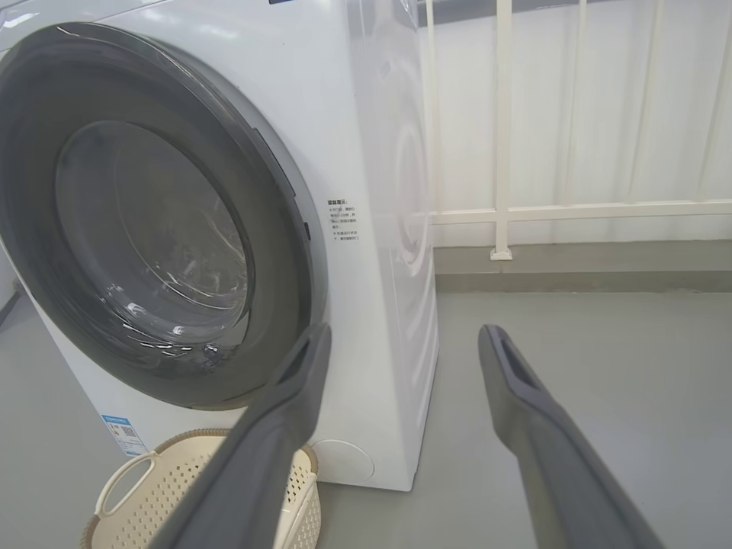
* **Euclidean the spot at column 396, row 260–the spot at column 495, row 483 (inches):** 15.5
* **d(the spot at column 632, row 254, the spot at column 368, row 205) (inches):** 40.6
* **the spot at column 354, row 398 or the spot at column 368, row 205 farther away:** spot at column 354, row 398
